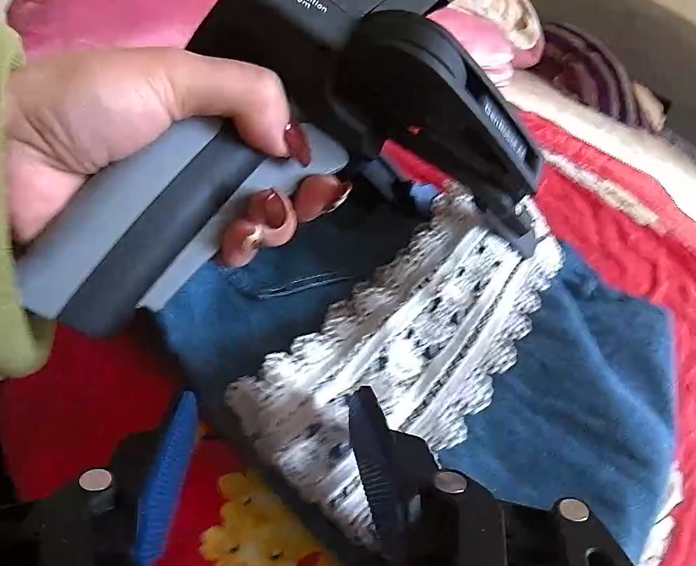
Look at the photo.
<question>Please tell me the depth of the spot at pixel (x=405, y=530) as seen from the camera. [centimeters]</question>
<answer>6.9</answer>
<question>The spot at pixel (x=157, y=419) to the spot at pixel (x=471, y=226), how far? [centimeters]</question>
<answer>16.6</answer>
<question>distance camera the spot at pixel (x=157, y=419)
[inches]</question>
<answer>5.8</answer>
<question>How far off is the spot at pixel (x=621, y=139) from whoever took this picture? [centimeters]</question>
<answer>94.8</answer>
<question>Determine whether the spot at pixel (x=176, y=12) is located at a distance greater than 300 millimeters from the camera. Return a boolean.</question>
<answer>True</answer>
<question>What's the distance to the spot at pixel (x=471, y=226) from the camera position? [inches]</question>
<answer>8.1</answer>
